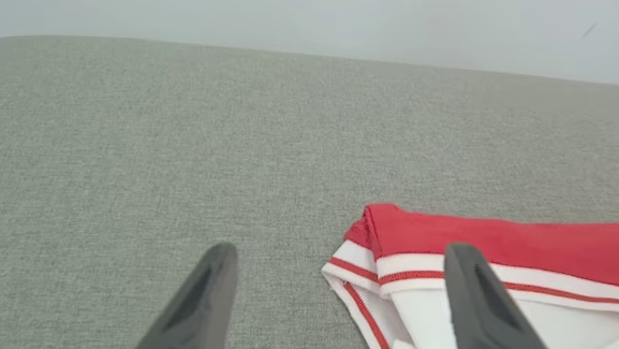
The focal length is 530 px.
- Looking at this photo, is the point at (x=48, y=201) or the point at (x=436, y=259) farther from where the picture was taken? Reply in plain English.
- Farther: the point at (x=48, y=201)
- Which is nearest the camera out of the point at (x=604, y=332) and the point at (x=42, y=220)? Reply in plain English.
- The point at (x=604, y=332) is closer to the camera.
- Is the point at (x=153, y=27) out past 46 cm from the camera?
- Yep
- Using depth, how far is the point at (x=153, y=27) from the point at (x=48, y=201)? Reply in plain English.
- Somewhere around 36.9 cm.
